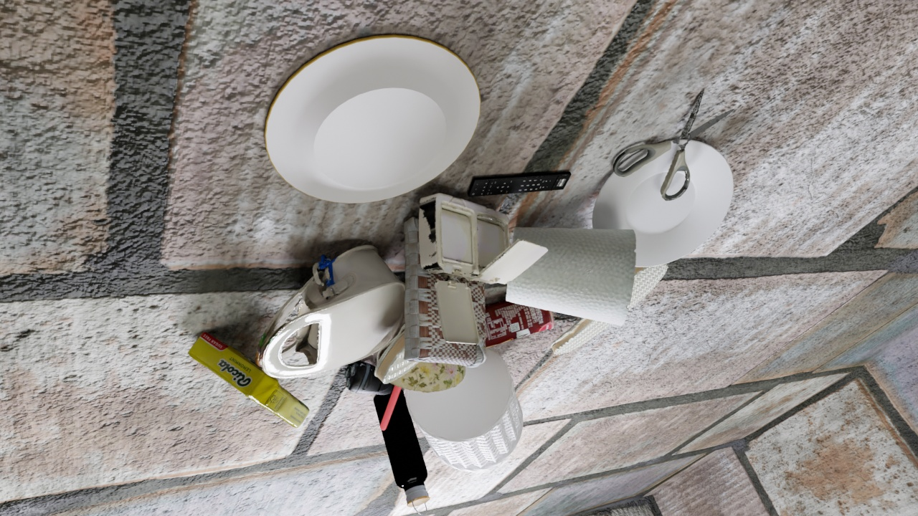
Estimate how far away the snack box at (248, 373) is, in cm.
94.4
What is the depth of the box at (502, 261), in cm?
79.6
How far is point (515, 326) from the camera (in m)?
1.051
